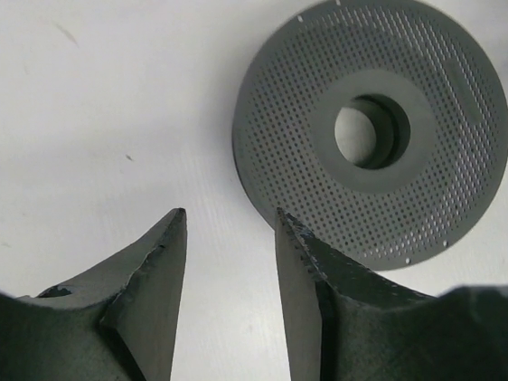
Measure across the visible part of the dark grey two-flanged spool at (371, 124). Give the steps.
Real span ≈ 19.2 cm
Endpoints: (248, 70), (500, 181)
Span in pixels = sqrt((500 - 248)^2 + (181 - 70)^2) = 275 px
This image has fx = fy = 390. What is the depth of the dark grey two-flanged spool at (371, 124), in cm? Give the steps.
Distance = focal length * real span / span in pixels = 390 * 19.2 / 275 = 27.2 cm
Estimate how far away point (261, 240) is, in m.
0.336
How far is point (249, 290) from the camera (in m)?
0.336
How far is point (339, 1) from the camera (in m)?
0.269
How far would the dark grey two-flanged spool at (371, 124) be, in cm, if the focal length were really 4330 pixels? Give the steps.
Distance = focal length * real span / span in pixels = 4330 * 19.2 / 275 = 302.3 cm
